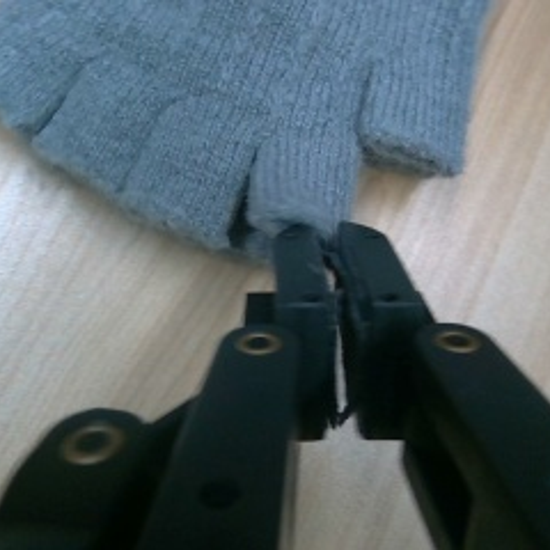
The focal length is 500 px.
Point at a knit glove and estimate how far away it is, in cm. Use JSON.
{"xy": [214, 106], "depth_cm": 11.2}
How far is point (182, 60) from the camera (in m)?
0.12
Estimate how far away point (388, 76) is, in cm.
12.2
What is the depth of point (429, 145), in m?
0.12
